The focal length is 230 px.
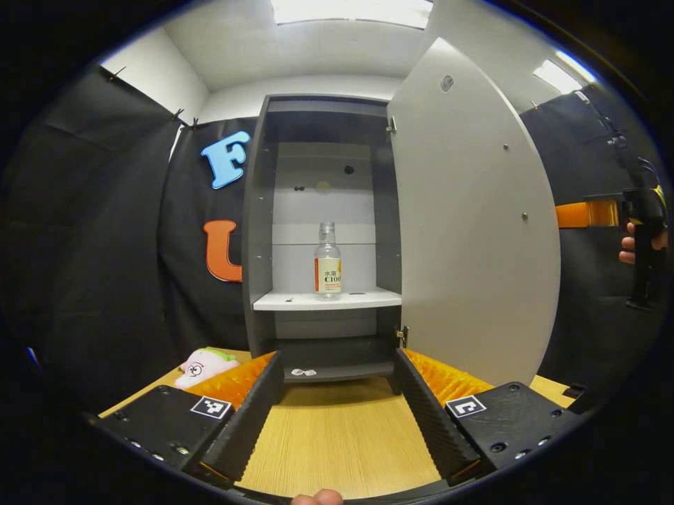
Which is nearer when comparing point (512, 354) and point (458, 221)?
point (512, 354)

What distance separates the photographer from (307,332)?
681 millimetres

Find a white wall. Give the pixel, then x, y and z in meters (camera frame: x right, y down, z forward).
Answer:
[298,85], at (-0.320, -1.481, 1.278)

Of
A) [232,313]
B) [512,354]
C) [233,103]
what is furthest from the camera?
[233,103]

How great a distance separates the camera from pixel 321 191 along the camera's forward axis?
727 mm

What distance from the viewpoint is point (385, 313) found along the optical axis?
2.107ft

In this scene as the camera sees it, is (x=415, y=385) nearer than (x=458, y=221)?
Yes

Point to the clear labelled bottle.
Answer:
(327,261)

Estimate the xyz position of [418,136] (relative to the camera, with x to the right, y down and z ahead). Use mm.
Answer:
(164, -271, 383)

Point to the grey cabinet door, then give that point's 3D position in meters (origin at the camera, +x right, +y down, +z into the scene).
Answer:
(473, 231), at (0.183, -0.032, 0.261)

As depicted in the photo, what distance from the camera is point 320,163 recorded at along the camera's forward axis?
2.395 feet

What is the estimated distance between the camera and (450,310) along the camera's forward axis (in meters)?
0.308

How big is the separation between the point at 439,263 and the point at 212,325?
92.5cm

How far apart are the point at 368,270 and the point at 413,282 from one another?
12.01 inches

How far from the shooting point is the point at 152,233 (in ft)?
2.419

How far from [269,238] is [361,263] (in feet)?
1.012

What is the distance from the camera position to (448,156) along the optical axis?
29.9 cm

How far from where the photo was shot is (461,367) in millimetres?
256

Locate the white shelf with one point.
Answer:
(325, 301)

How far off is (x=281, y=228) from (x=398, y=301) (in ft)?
1.455

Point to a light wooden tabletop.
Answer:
(336, 438)

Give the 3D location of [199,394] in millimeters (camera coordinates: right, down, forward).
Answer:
(-68, 79, 73)
